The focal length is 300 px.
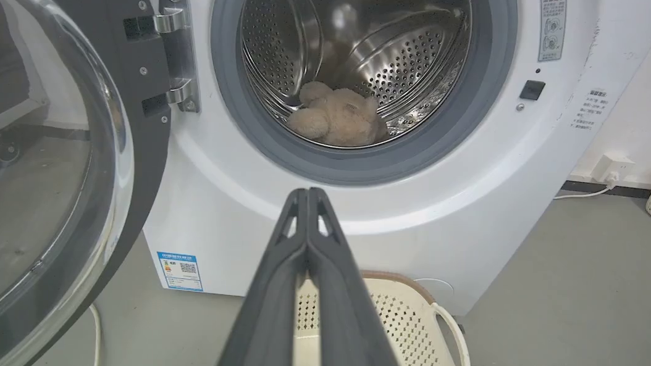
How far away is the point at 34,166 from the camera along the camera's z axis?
9.21 inches

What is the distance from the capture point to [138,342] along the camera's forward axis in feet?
1.702

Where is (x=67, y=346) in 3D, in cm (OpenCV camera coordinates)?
(-44.4, 28.2, 49.2)

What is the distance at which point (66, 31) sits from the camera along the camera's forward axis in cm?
15.9

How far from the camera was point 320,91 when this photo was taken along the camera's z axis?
25.47 inches

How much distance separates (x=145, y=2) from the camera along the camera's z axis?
257 millimetres

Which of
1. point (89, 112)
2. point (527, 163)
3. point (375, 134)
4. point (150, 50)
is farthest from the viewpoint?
point (375, 134)

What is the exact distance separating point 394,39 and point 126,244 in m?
0.641

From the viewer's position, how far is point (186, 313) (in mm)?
569

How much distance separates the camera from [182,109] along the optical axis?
14.67 inches

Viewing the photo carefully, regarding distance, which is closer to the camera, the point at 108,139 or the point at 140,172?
the point at 108,139

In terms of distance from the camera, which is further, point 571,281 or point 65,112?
point 571,281

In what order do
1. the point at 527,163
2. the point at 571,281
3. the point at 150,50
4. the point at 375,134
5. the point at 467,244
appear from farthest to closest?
the point at 571,281
the point at 375,134
the point at 467,244
the point at 527,163
the point at 150,50

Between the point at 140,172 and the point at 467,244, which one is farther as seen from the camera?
the point at 467,244

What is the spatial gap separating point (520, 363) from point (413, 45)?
0.687m

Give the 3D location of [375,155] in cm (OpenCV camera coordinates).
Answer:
(7.4, -4.1, 46.1)

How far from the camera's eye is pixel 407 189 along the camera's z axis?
0.444m

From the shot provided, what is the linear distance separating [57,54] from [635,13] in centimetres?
49.7

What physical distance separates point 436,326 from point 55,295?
18.62 inches

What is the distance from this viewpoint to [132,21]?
0.258 metres

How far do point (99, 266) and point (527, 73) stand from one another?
46.2 centimetres

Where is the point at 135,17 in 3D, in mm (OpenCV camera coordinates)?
(-171, -149, 258)

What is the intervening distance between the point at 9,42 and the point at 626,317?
3.611 ft
